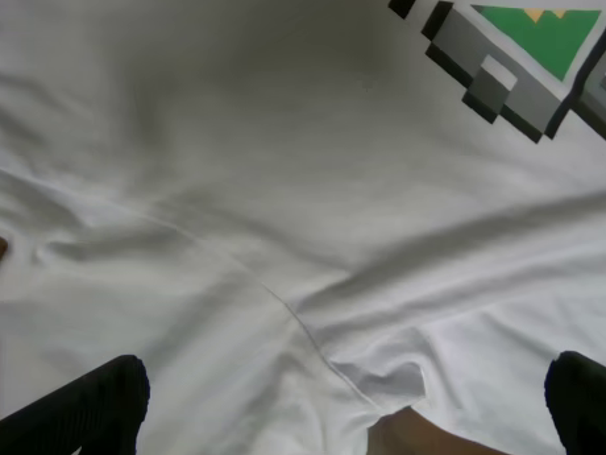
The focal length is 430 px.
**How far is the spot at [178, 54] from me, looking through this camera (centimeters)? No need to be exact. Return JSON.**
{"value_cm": 17}

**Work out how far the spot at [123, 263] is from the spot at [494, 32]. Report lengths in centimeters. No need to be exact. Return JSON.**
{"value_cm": 19}

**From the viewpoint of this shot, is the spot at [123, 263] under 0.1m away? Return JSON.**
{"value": false}

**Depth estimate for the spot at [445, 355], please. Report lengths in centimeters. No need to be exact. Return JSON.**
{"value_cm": 21}

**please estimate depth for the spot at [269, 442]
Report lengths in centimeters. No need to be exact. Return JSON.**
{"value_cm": 20}

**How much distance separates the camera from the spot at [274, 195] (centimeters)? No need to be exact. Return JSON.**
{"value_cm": 18}

